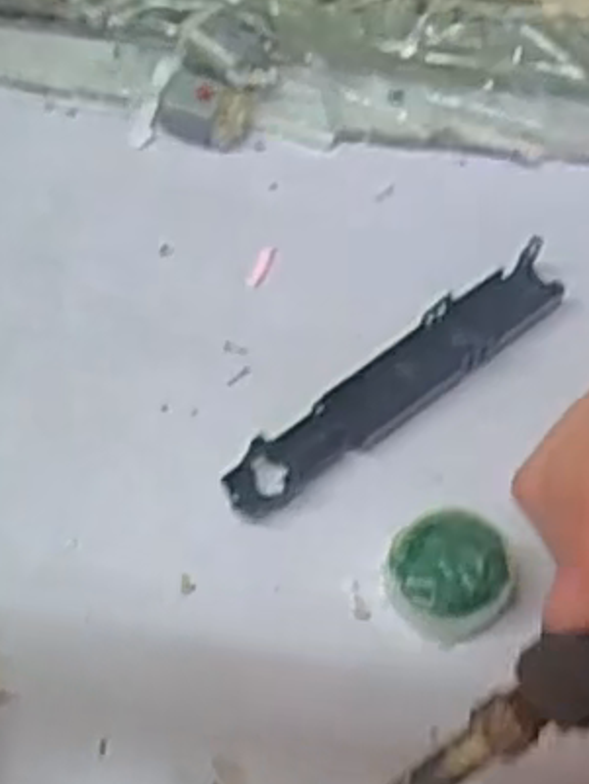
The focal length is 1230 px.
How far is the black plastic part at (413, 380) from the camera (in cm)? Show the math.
Edge pixels: (231, 508), (544, 275)
True span ≈ 11.6 cm
Span in the image = √((544 − 231)² + (508 − 275)²) = 390 px
Depth = focal length × true span / span in the image = 1230 × 11.6 / 390 = 36.6 cm
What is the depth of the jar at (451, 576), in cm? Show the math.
Edge pixels: (451, 508), (451, 644)
True span ≈ 3.7 cm
Span in the image = 644 − 508 = 136 px
Depth = focal length × true span / span in the image = 1230 × 3.7 / 136 = 33.5 cm
